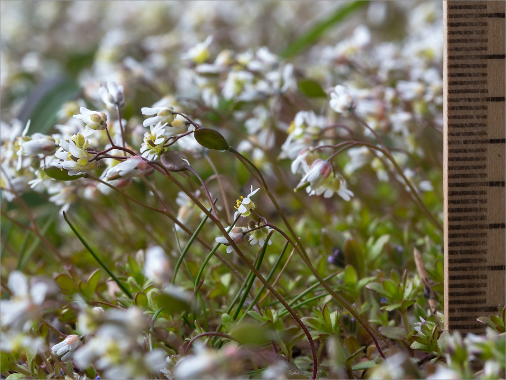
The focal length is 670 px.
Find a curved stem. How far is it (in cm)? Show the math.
Position in the image: (306, 256)
Endpoints: (230, 147), (383, 357)
Apparent size = √((383 - 230)² + (357 - 147)²) = 260 px
Physical size ≈ 3.0 cm
Depth = focal length × physical size / apparent size = 670 × 3.0 / 260 = 7.7 cm
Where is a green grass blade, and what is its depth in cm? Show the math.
Position in the image: (253, 277)
Endpoints: (235, 319), (272, 230)
Apparent size = √((272 - 235)² + (319 - 230)²) = 96 px
Physical size ≈ 1.1 cm
Depth = focal length × physical size / apparent size = 670 × 1.1 / 96 = 7.7 cm
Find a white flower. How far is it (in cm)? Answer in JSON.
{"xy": [74, 155], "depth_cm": 7.4}
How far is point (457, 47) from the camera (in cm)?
7.7
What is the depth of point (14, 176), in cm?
9.7
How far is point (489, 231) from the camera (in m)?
0.078
